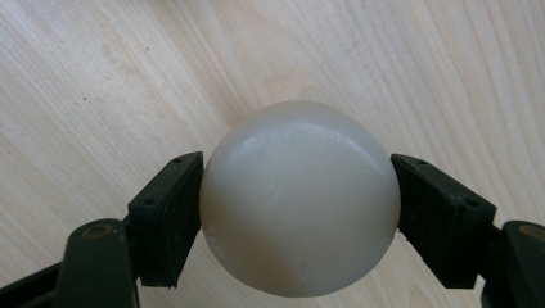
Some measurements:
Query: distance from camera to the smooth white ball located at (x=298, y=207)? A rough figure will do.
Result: 3 inches
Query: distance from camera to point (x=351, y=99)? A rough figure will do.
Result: 7 inches
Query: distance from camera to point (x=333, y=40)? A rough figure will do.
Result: 6 inches
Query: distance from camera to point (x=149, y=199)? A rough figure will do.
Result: 3 inches
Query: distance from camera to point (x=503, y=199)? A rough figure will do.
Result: 8 inches
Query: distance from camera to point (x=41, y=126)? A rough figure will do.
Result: 6 inches
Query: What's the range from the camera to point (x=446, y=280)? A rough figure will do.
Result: 3 inches
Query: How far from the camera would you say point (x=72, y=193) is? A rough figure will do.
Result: 6 inches
